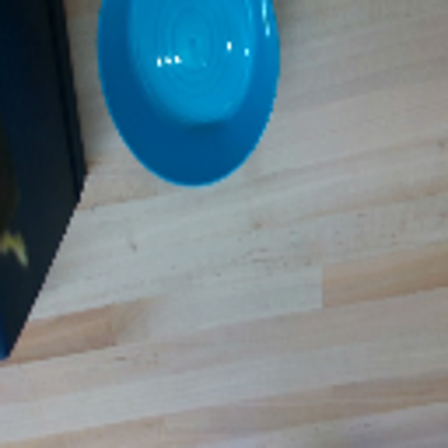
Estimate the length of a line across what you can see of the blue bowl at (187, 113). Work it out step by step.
Physical size ≈ 12.1 cm
Edges: (106, 92), (274, 92)
Size in the image = 274 − 106 = 168 px
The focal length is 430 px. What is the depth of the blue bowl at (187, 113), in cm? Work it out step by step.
Depth = focal length × physical size ÷ size in the image = 430 × 12.1 ÷ 168 = 31.0 cm
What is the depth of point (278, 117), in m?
0.339
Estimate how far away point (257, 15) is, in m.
0.314
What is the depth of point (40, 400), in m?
0.416
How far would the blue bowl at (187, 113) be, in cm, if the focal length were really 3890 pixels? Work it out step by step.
Depth = focal length × physical size ÷ size in the image = 3890 × 12.1 ÷ 168 = 280.2 cm
